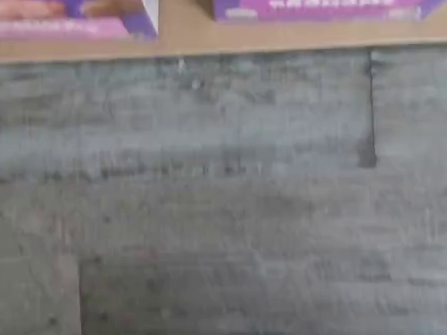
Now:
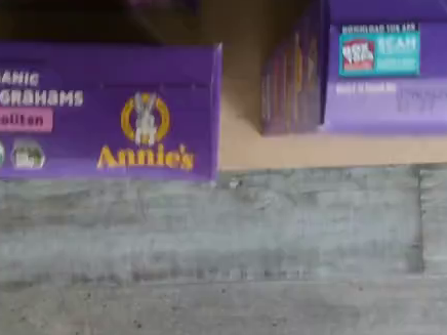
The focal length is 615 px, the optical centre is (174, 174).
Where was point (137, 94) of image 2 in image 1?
out of view
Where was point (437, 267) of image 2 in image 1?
[389, 162]
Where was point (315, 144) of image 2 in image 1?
[263, 29]
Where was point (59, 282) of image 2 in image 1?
[33, 179]
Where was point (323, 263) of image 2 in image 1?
[280, 159]
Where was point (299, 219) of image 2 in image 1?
[258, 118]
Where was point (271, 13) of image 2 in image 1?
out of view
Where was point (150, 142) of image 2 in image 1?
out of view
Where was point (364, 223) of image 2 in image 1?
[319, 121]
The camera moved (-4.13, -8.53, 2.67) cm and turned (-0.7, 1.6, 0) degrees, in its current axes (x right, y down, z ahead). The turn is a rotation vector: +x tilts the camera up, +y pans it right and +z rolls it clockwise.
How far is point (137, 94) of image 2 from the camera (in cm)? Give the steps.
Same point in image 1: out of view, so can't triangulate
Depth ≈ 19.7 cm
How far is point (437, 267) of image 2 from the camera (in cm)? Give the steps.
Same point in image 1: (389, 162)
Lens distortion: small
Without the rotation = (389, 162) rotated by (0.7, -1.6, 0) degrees = (370, 155)
Shift in y = 155 − 267 = -112 px
Pixels from centre = 155 − 174 = -19 px
Depth = (focal length × move down − pixels from centre × move ahead) / shift = (615 × (-8.53) − (-19) × 2.67) / (-112) = (-5245.95 − (-50.73)) / (-112) = -5195.22 / (-112) = 46.4 cm
